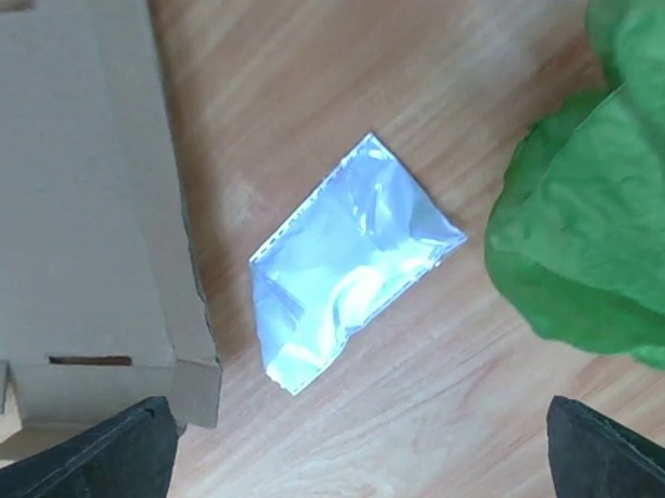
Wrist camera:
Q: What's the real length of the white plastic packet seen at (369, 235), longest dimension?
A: roughly 8.0 cm
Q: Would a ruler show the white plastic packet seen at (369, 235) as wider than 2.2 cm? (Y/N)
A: Y
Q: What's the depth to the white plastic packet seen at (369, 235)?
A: roughly 22.0 cm
